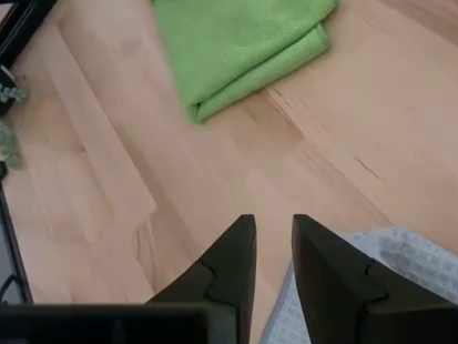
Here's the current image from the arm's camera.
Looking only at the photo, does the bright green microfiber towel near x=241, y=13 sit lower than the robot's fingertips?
No.
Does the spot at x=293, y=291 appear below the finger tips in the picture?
Yes.
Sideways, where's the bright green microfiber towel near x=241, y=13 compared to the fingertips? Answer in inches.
I need to move sideways to line up with the bright green microfiber towel near x=241, y=13, and the move is 0.6 inches to the left.
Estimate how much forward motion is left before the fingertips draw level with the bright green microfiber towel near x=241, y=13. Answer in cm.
The forward distance from the fingertips along the gripper's axis to the bright green microfiber towel near x=241, y=13 is 25.4 centimetres.
